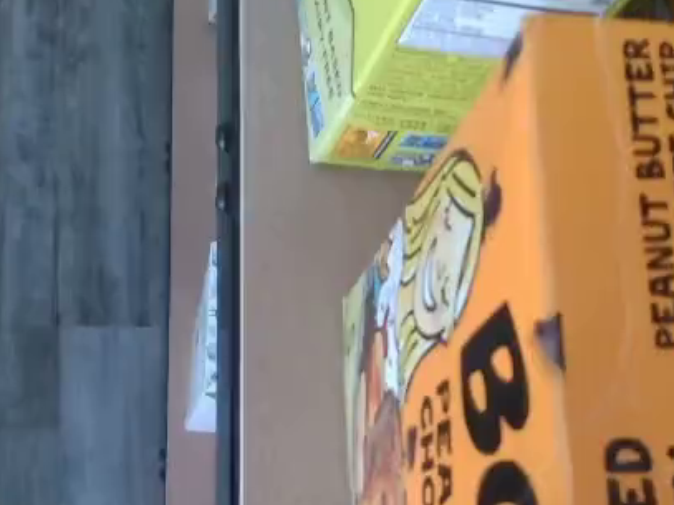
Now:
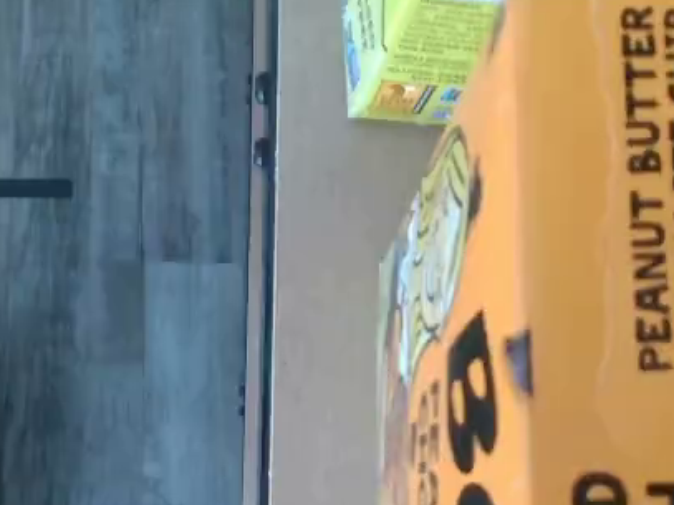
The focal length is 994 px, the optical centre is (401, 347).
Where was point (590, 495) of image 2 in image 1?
[619, 458]
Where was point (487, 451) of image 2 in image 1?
[517, 427]
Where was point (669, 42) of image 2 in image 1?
[665, 69]
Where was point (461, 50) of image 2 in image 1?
[424, 97]
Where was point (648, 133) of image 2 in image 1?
[651, 145]
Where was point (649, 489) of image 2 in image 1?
[671, 451]
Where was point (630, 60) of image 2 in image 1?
[632, 84]
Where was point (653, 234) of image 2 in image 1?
[661, 231]
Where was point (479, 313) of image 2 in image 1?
[503, 305]
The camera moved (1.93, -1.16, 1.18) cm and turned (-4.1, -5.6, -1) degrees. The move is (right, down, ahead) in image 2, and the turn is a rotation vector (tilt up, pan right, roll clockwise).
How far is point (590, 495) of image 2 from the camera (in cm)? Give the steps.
In image 1: (619, 458)
Lens distortion: small
With the camera's turn undone = (619, 458) rotated by (4.1, 5.6, 1) degrees = (720, 393)
Shift in x = 720 - 590 = 130 px
Pixels from centre = 720 - 401 = 319 px
Depth = (focal length * move right - pixels from centre * move ahead) / shift = (994 * 1.93 - 319 * 1.18) / 130 = (1918.42 - 376.42) / 130 = 1542 / 130 = 11.9 cm
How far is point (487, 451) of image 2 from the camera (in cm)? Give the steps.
In image 1: (517, 427)
Lens distortion: small
With the camera's turn undone = (517, 427) rotated by (4.1, 5.6, 1) degrees = (616, 359)
Shift in x = 616 - 487 = 129 px
Pixels from centre = 616 - 401 = 215 px
Depth = (focal length * move right - pixels from centre * move ahead) / shift = (994 * 1.93 - 215 * 1.18) / 129 = (1918.42 - 253.7) / 129 = 1664.72 / 129 = 12.9 cm
